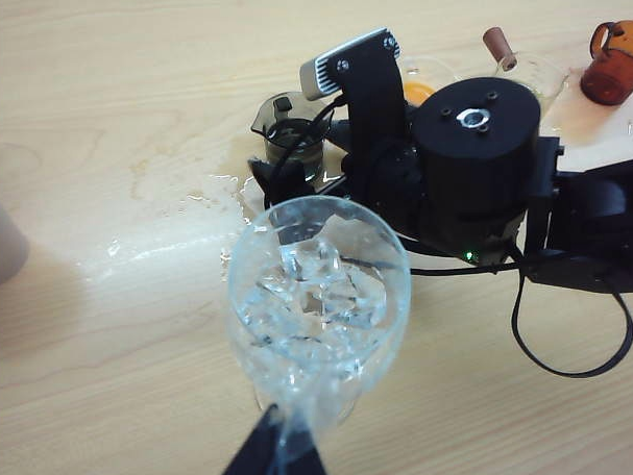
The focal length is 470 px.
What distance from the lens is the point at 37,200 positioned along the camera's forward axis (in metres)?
0.404

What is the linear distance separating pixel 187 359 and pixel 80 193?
0.176 metres

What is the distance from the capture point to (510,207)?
23.5cm

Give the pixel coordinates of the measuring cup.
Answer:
(291,130)

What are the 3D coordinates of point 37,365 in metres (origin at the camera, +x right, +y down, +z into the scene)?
(-0.198, 0.091, 0.343)

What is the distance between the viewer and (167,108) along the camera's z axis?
456 millimetres

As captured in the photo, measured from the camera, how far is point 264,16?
521 mm

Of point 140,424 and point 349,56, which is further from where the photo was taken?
point 140,424

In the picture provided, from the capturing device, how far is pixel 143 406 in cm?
33.3

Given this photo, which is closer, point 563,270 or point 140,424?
point 563,270

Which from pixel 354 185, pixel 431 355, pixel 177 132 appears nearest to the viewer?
pixel 354 185

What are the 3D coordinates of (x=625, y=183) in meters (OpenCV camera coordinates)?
(0.150, -0.026, 0.227)

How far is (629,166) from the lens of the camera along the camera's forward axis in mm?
229

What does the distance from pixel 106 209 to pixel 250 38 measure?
0.240 metres

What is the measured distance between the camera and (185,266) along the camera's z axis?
0.382m

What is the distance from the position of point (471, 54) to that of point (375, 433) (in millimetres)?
399

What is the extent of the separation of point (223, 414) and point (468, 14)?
1.615 feet

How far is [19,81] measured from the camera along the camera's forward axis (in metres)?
0.464
